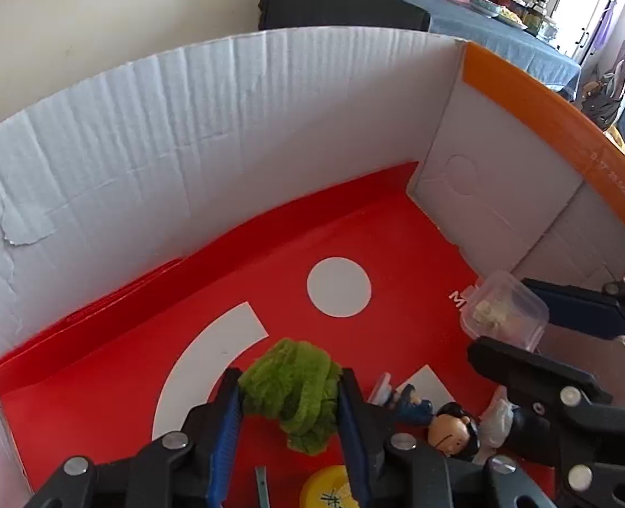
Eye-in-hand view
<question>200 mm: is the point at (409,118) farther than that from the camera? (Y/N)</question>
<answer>N</answer>
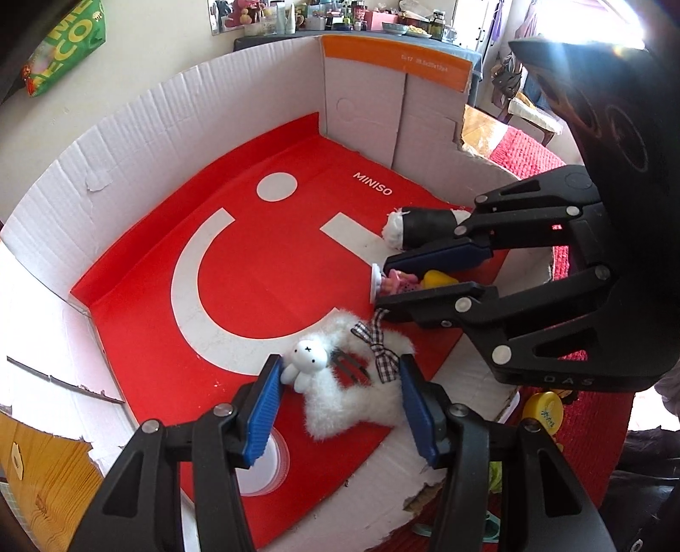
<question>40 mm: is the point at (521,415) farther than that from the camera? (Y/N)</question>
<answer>Y</answer>
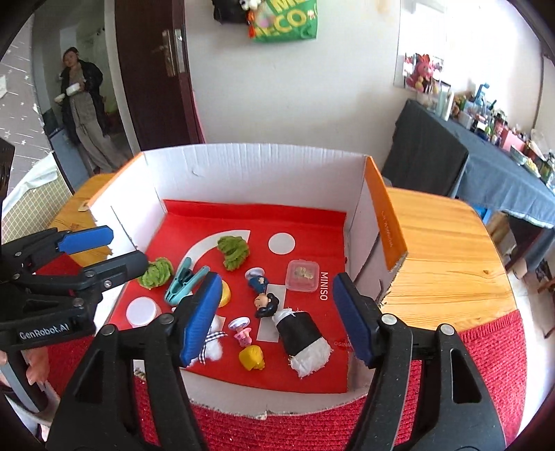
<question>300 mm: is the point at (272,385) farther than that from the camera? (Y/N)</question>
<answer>N</answer>
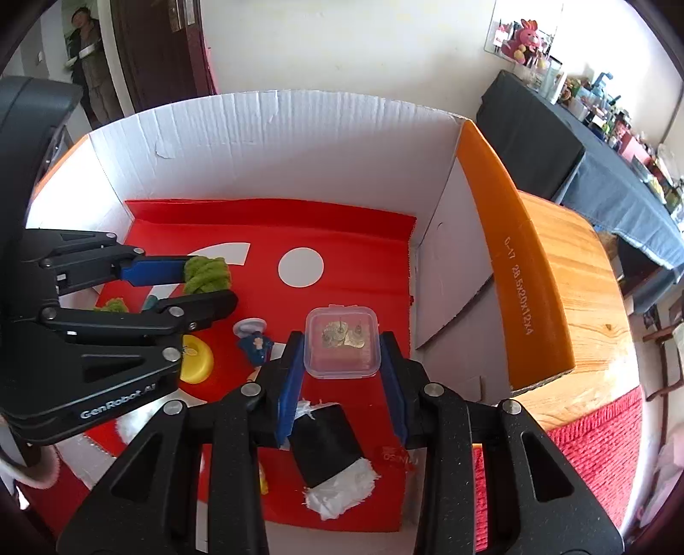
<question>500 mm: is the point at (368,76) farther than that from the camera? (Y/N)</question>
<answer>Y</answer>
